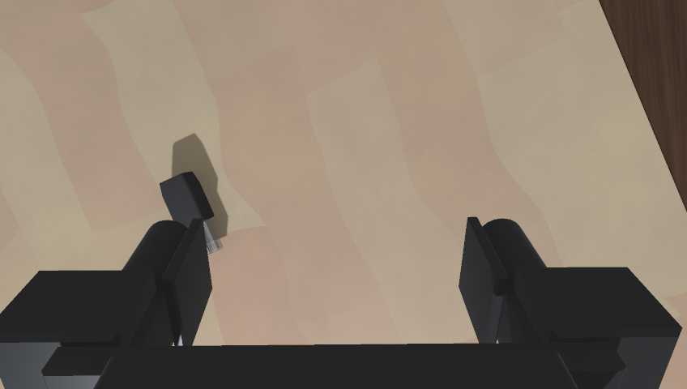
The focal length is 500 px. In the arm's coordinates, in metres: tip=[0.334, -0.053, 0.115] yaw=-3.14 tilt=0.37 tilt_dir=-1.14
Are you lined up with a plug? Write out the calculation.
Plug: at (190, 205)
Spot straight below the gripper: (372, 198)
Error right in the picture ≈ -0.081 m
Error up in the picture ≈ -0.004 m
Picture right, in the arm's axes = (cos(yaw), sin(yaw)) = (cos(-3.14), sin(-3.14)) = (-1.000, -0.002)
Picture up, in the arm's axes = (-sin(yaw), cos(yaw)) = (0.002, -1.000)
Move = error right · picture right + error up · picture up = -0.081 · (-1.000, -0.002) + (-0.004) · (0.002, -1.000) = (0.081, 0.004) m
Target = tip + move = (0.334, -0.053) + (0.081, 0.004) = (0.415, -0.049) m
Length of the move = √(0.081² + 0.004²) = 0.081 m
Lined up (within 0.02 m)? 0.081 ≥ 0.02, so no
